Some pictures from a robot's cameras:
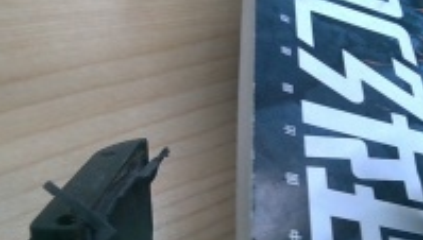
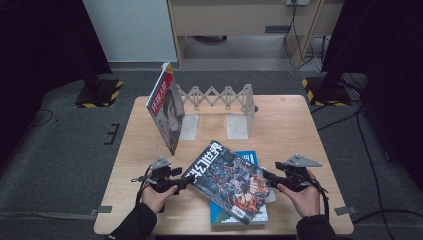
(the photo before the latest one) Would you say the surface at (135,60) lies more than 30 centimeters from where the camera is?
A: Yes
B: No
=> B
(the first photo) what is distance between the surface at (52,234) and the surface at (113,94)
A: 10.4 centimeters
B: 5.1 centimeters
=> A
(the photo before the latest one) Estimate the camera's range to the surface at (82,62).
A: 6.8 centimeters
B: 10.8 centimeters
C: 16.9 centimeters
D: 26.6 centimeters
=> C
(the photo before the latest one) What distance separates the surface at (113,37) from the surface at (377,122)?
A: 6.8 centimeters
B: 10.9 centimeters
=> B
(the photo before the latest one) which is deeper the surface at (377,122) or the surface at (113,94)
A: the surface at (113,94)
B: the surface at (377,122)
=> A
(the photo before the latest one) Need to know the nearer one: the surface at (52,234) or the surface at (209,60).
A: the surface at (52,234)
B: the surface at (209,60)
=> A
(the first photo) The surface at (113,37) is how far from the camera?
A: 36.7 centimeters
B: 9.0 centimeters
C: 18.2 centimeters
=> C
